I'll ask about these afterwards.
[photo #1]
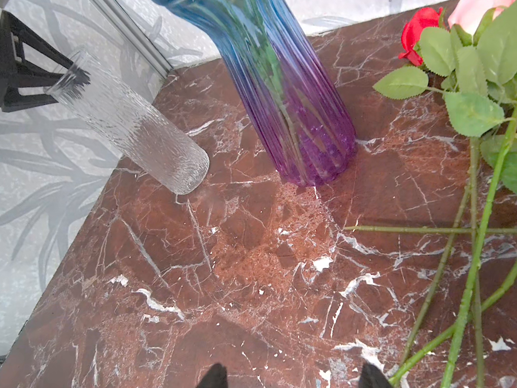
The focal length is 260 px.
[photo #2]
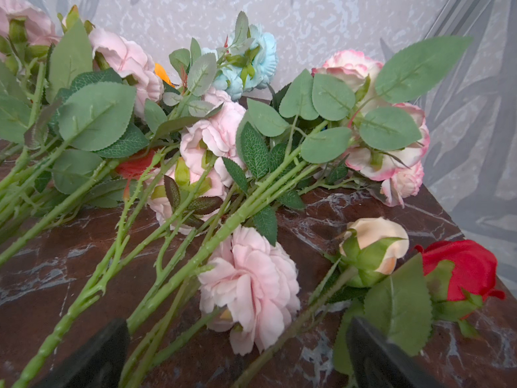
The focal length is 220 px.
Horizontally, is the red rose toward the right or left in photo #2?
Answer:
Right
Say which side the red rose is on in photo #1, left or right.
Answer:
Right
